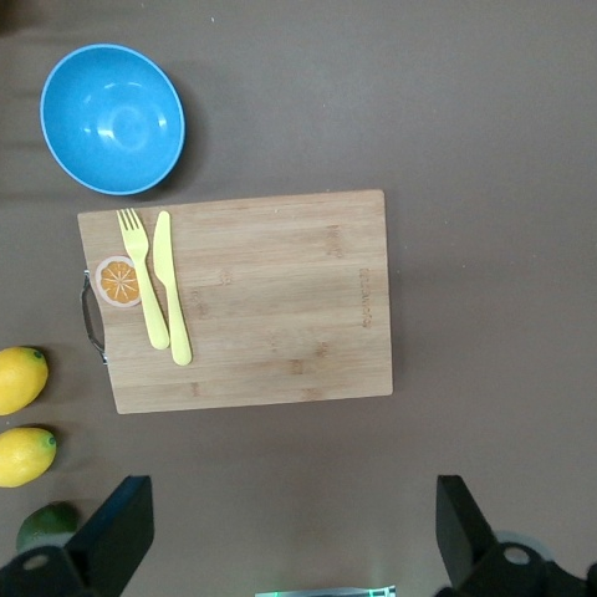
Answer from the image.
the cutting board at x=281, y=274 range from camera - 533mm
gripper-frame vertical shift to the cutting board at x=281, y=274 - Up 62mm
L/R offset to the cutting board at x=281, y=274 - Left 39mm
